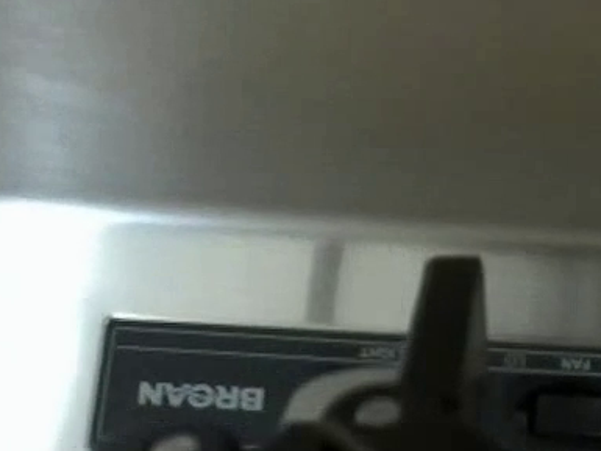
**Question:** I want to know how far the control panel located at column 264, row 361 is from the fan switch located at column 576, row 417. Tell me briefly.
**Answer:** 7.6 cm

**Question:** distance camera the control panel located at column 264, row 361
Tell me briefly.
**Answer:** Depth: 28.5 cm.

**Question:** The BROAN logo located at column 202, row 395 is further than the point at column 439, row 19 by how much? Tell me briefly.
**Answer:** Close to 7.1 cm.

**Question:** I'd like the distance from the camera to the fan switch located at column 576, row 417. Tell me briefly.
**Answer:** I'd estimate 26.5 cm.

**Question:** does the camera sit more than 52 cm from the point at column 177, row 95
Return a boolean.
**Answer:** false

